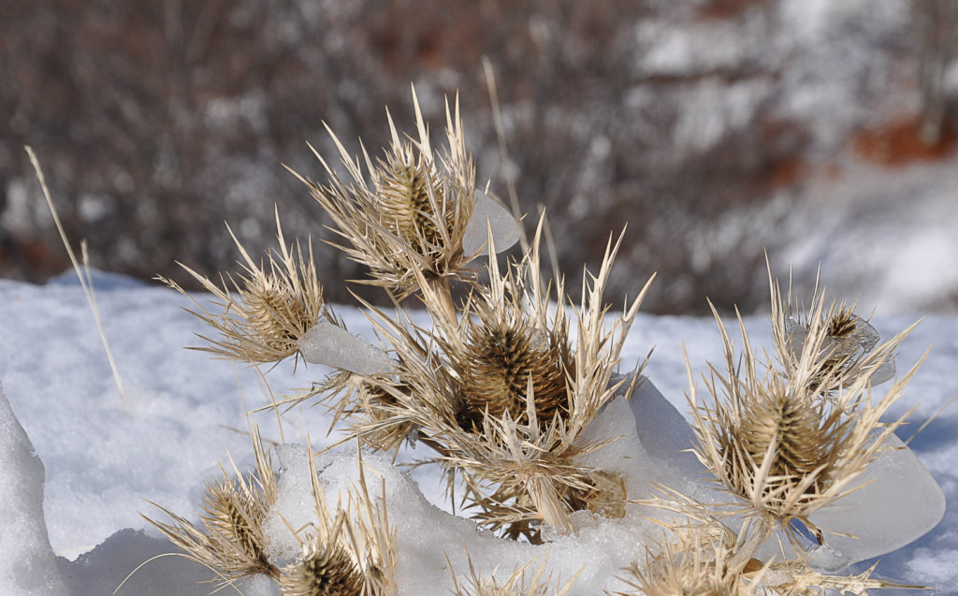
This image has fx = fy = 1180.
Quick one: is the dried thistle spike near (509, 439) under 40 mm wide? Nope
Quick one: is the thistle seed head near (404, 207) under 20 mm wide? Nope
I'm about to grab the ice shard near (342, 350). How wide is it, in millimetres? ~11 mm
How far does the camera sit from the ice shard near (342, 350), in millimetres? ~341 mm
